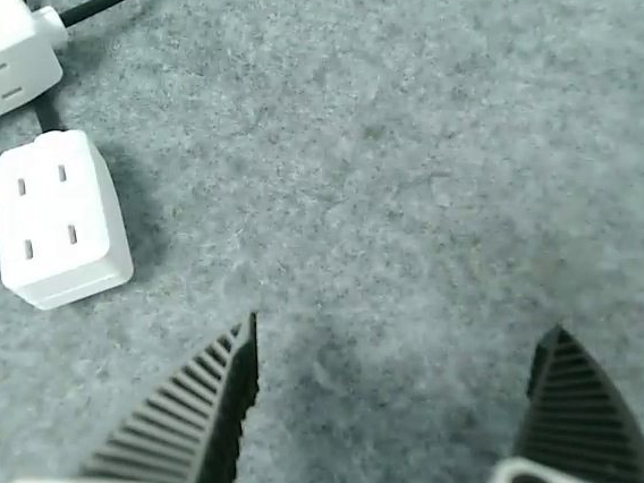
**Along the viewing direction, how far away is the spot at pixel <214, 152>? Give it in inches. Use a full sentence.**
The distance from the camera to the spot at pixel <214, 152> is 6.5 in.

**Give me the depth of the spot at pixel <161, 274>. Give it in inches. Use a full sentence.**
The camera sees the spot at pixel <161, 274> at a depth of 6.2 in.

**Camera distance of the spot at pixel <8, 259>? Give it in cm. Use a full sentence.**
Seen from the camera, the spot at pixel <8, 259> lies at a depth of 13.8 cm.

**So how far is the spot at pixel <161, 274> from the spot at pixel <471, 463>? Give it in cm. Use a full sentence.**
The real-world distance between the spot at pixel <161, 274> and the spot at pixel <471, 463> is approximately 10.7 cm.

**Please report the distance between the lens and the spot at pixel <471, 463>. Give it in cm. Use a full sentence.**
The spot at pixel <471, 463> appears at a camera distance of 15.1 cm.

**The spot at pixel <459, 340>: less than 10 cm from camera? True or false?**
False

